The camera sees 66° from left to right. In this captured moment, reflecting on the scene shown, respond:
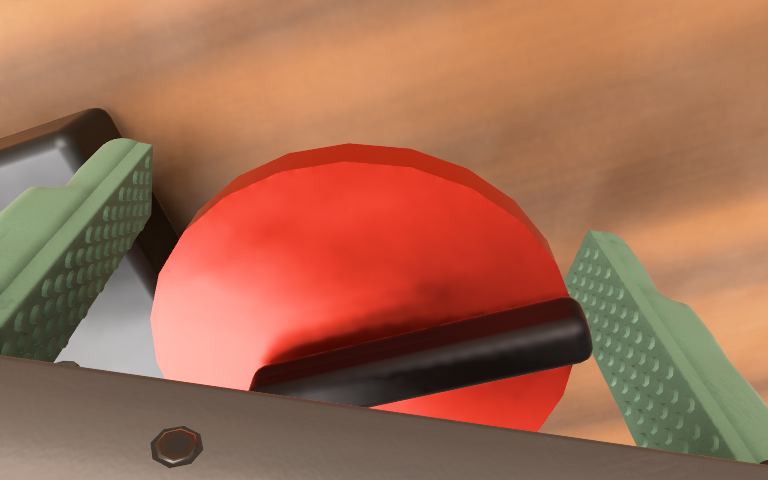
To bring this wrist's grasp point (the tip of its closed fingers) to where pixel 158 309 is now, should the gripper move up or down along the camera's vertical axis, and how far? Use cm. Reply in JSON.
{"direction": "down", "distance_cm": 1.7}

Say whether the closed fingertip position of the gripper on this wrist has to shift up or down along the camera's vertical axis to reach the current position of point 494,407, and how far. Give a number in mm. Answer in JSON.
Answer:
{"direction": "down", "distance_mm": 38}

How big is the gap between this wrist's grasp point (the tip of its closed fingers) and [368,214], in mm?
56

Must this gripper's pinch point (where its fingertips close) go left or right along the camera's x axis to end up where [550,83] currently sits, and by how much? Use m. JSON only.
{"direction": "right", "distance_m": 0.046}

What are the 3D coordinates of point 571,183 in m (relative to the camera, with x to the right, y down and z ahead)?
(0.053, -0.016, 0.166)

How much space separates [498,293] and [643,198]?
86mm

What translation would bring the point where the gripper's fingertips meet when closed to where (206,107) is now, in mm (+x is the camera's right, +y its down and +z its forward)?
(-45, -31, 6)

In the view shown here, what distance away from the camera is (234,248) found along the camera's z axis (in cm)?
10.1

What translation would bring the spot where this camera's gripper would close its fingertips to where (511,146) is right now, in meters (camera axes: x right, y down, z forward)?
(0.038, -0.021, 0.009)

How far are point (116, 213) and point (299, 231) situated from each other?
1.80 inches

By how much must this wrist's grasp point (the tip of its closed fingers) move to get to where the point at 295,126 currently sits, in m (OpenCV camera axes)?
(-0.021, -0.026, 0.008)

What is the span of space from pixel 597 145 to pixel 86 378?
0.457ft

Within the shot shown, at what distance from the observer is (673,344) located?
0.116 meters

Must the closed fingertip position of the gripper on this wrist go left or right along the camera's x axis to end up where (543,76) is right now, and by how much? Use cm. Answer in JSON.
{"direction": "right", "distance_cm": 4.4}

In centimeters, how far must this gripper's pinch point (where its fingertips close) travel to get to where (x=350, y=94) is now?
3.4

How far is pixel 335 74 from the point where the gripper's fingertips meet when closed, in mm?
40

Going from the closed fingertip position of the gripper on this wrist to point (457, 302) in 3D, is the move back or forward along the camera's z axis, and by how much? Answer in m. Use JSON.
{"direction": "back", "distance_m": 0.048}

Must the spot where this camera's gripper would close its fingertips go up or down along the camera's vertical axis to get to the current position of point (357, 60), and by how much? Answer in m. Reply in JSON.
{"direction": "up", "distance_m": 0.041}

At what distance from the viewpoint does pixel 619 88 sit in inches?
6.01

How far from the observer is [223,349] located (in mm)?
112
